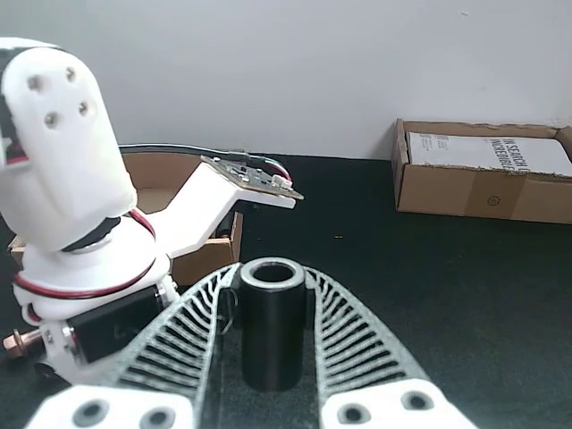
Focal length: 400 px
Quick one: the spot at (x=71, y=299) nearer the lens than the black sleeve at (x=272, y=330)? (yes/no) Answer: no
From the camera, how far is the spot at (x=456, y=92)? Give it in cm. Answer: The camera is 43.3 cm from the spot at (x=456, y=92).
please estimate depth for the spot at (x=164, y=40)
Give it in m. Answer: About 0.441 m from the camera.
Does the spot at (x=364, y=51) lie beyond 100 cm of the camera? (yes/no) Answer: no
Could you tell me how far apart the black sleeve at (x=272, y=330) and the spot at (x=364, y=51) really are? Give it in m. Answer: I get 0.369 m.
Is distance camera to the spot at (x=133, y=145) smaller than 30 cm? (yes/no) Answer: no
